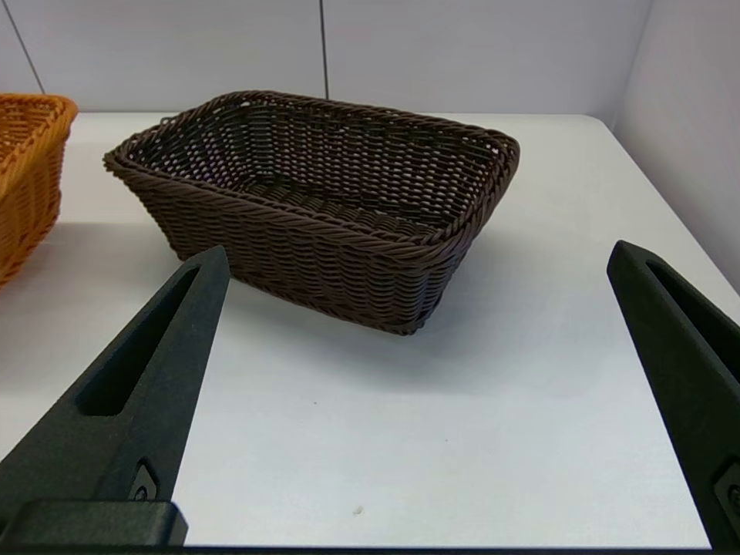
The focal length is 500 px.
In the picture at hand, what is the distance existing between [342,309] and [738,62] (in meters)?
0.449

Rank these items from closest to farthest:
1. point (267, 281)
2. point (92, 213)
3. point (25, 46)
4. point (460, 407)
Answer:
point (460, 407) → point (267, 281) → point (92, 213) → point (25, 46)

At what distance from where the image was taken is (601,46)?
660 mm

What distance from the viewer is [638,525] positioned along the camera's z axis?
10.16 inches

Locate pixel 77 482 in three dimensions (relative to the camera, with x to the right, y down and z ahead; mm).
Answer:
(-39, 28, 61)

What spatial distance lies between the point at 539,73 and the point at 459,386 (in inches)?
20.55

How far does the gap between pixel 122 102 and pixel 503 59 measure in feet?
1.771

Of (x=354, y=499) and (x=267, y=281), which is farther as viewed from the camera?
(x=267, y=281)

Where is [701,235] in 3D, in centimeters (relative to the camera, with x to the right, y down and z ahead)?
(34.2, -4.4, 52.4)

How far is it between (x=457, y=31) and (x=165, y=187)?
0.474 metres

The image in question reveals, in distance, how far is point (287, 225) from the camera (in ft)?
1.031

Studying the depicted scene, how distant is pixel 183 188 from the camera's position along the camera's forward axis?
33.5 centimetres

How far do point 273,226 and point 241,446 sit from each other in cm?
13.9

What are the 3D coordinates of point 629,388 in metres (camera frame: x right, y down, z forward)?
(0.174, 0.074, 0.337)

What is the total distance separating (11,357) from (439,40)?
602 millimetres

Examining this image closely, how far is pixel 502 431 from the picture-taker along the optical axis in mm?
303

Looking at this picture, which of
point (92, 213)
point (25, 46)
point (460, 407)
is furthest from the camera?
point (25, 46)

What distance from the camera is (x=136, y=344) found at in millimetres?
88

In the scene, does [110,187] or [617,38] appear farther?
[617,38]

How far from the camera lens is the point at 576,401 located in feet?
1.068

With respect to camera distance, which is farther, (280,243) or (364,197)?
(364,197)

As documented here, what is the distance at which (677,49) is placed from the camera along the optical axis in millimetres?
575

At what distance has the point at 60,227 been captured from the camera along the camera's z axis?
1.498 feet
